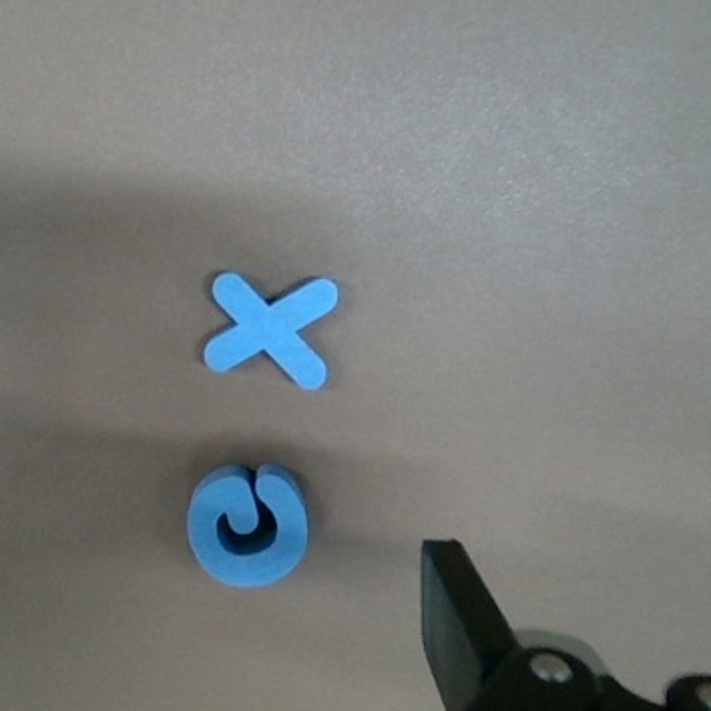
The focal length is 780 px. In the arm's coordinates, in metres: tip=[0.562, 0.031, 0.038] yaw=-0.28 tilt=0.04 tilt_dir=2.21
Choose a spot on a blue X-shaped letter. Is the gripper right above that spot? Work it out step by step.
Blue X-shaped letter: at (266, 328)
Spot straight below the gripper: (206, 490)
Error right in the image: about 0.016 m
Error up in the image: about 0.042 m
Image right, in the arm's axes = (cos(yaw), sin(yaw)) = (cos(-0.28), sin(-0.28)) = (0.961, -0.276)
Image up, in the arm's axes = (-sin(yaw), cos(yaw)) = (0.276, 0.961)
Move = error right * image right + error up * image up = 0.016 * (0.961, -0.276) + 0.042 * (0.276, 0.961) = (0.027, 0.036) m
Target = tip + move = (0.562, 0.031) + (0.027, 0.036) = (0.589, 0.067) m
Length of the move = sqrt(0.027^2 + 0.036^2) = 0.045 m
Lined up (within 0.02 m)? 0.045 >= 0.02, so no
